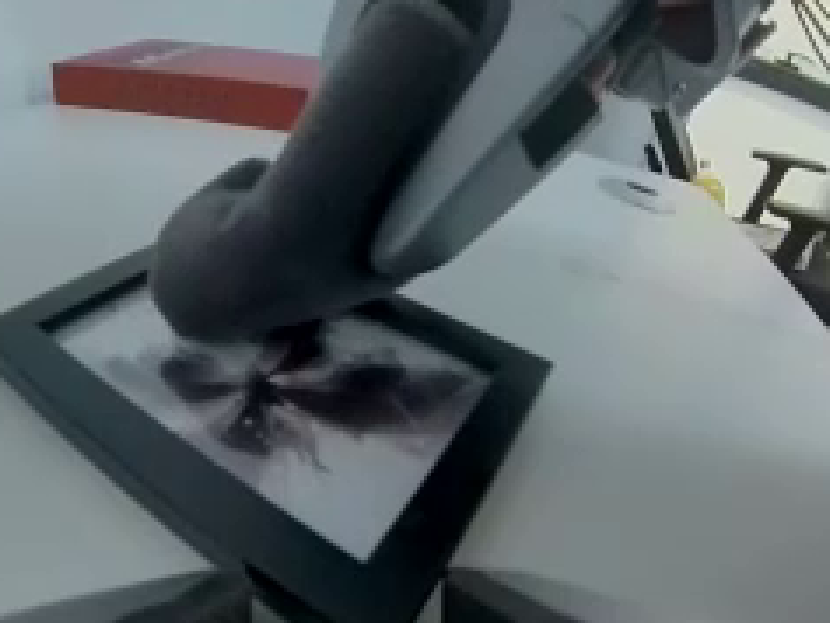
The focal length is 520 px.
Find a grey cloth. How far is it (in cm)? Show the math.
Position in the image: (264, 253)
Endpoints: (200, 339), (470, 54)
Size in pixels = sqrt((470 - 200)^2 + (339 - 54)^2) = 393 px
True size: about 11.0 cm
Distance from the camera = focal length * true size / size in pixels = 520 * 11.0 / 393 = 14.6 cm
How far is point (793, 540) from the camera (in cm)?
13.0
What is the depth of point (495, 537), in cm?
12.8
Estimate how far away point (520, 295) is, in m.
0.232
